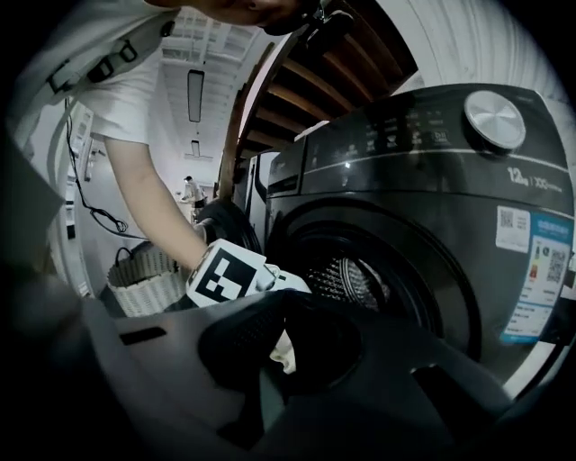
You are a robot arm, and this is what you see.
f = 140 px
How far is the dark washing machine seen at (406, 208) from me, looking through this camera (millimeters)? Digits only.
106
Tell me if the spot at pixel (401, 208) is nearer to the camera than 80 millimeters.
no
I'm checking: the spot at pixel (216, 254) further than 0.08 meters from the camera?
yes
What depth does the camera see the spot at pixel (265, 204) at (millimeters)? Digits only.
686
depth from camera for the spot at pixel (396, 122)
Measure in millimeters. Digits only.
103
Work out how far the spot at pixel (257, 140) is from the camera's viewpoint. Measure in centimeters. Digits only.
137.5
